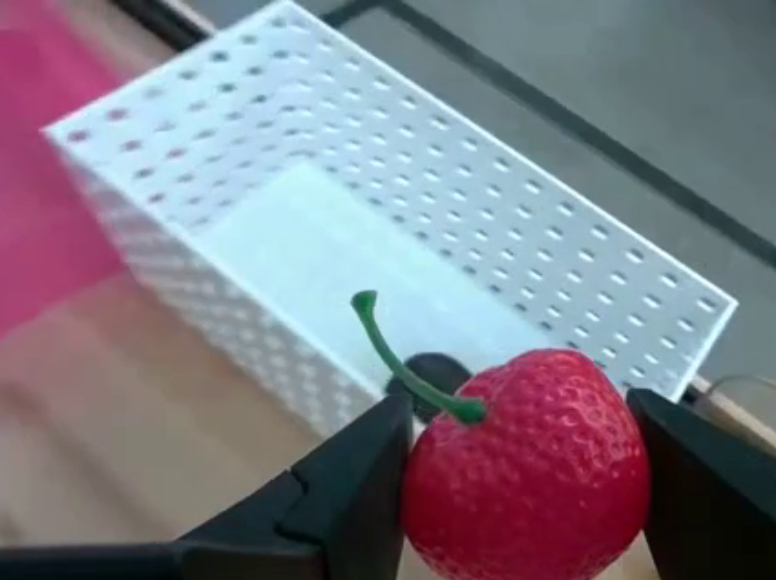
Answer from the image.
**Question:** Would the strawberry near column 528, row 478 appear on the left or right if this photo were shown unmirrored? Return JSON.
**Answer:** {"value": "right"}

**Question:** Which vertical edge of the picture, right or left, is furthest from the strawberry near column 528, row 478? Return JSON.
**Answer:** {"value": "left"}

